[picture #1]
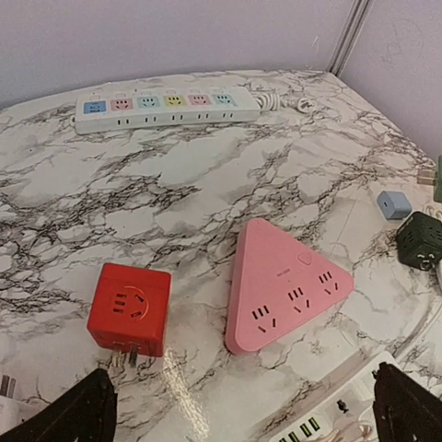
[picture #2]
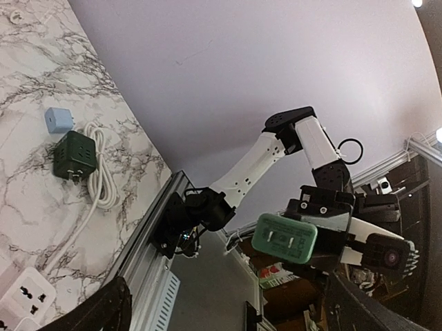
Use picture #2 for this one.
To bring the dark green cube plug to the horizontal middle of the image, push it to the right.
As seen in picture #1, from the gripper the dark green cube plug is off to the right.
